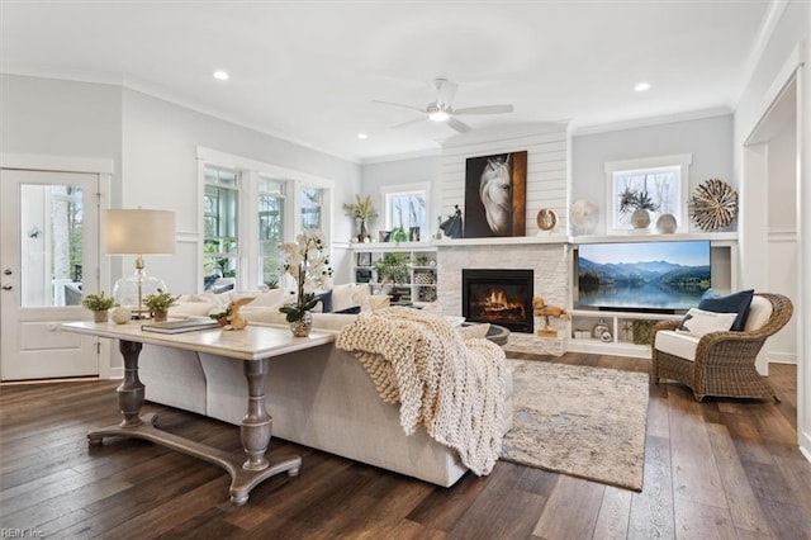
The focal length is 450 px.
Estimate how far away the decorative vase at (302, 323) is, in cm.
232.0
